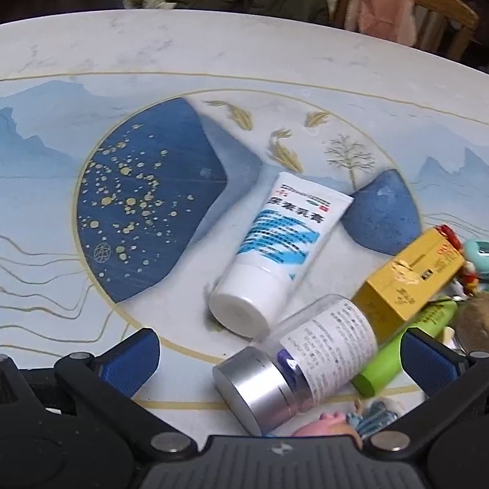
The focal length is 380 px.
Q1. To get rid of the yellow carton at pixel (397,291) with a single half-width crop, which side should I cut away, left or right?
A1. right

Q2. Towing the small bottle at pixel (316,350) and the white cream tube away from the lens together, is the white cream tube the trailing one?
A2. no

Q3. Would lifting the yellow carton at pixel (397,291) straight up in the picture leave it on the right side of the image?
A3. yes

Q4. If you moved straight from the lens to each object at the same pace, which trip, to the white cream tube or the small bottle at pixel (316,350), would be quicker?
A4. the small bottle

